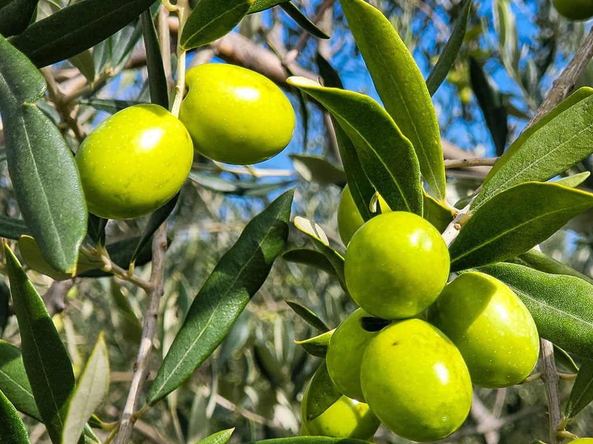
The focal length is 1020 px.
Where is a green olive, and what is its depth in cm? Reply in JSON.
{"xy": [416, 380], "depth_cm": 19.7}
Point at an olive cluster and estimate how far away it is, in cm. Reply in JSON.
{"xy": [422, 330], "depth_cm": 20.4}
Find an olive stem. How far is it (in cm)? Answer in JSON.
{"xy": [552, 394], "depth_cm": 24.6}
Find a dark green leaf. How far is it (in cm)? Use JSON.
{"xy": [34, 151], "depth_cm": 19.7}
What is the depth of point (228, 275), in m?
0.27
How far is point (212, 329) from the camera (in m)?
0.27
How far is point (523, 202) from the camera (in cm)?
20.5
